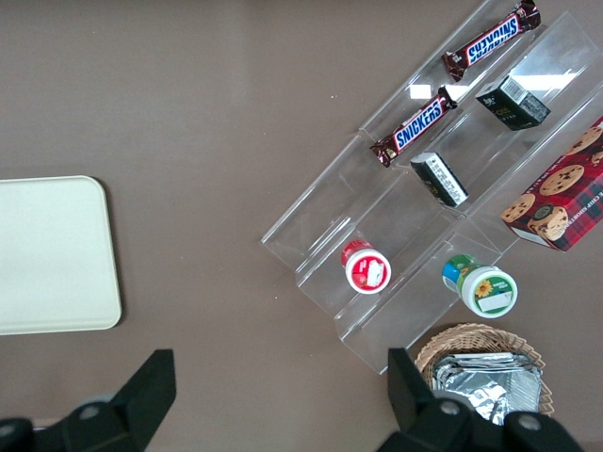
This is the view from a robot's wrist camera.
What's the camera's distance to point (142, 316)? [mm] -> It's about 625 mm away.
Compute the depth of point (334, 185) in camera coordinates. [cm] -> Looks like 58.6 cm.
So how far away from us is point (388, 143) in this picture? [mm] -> Depth: 496 mm.
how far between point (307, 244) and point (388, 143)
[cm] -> It's about 20.6 cm.
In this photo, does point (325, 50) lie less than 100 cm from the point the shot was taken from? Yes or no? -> yes
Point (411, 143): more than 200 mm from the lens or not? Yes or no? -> yes
